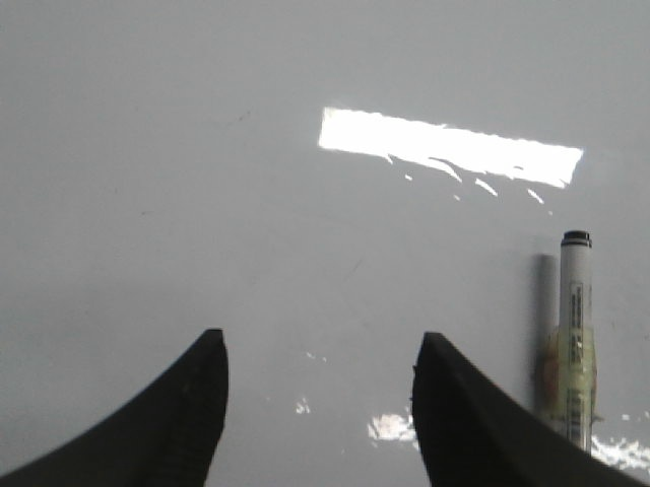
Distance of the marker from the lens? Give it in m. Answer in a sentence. In this image, the depth of the marker is roughly 0.254 m.
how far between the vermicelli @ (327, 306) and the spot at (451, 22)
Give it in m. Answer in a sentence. No vermicelli in view, so I can't say.
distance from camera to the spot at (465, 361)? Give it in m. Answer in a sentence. The z-distance from the camera to the spot at (465, 361) is 0.101 m.
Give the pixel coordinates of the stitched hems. No stitched hems in view, so I can't say.
